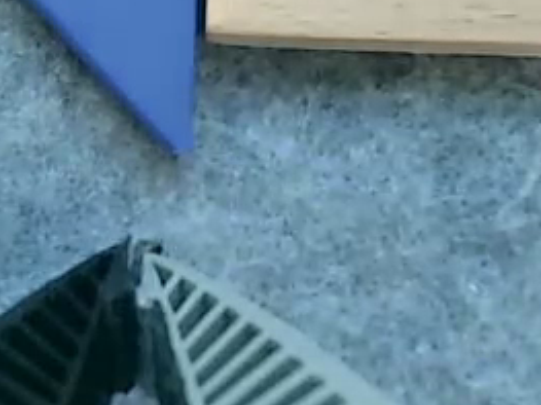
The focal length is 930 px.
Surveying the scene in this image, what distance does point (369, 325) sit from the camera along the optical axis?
136mm

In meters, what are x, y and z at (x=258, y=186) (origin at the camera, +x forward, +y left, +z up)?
(0.135, 0.002, 0.002)

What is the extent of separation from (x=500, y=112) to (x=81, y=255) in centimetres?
6.4

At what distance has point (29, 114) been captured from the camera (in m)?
0.132

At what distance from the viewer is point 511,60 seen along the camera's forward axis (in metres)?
0.138

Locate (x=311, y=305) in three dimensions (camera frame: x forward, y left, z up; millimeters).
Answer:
(135, -6, -15)

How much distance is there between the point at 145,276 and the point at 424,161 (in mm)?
45

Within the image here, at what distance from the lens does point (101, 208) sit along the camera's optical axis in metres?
0.133

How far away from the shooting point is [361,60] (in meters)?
0.136

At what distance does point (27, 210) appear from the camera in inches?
5.18

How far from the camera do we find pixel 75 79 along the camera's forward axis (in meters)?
0.132

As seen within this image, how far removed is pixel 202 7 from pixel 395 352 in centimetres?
5.6

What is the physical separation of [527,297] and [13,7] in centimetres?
8.5

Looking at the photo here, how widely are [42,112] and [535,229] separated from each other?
73 mm

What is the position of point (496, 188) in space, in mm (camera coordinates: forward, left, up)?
(138, -33, 2)

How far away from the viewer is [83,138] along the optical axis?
132mm

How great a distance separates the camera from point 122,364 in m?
0.120
